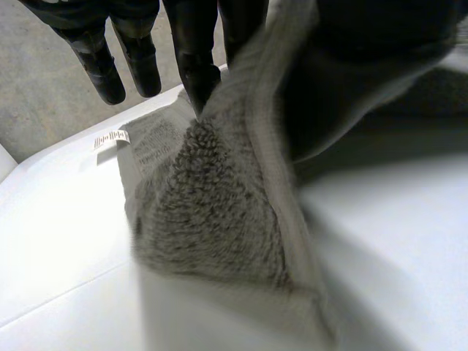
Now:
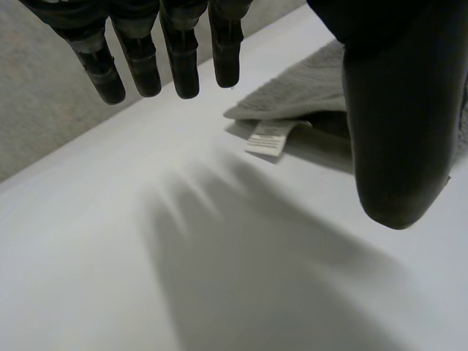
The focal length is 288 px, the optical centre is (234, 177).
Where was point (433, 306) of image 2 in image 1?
out of view
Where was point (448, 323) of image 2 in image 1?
out of view
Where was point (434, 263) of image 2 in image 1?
out of view
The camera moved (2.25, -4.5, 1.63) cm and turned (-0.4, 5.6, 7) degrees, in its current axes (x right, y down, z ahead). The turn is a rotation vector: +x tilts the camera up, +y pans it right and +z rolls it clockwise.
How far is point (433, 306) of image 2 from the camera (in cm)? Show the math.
In image 1: out of view, so can't triangulate
Depth ~ 15.5 cm
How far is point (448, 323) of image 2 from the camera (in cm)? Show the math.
In image 1: out of view, so can't triangulate
Depth ~ 14.7 cm
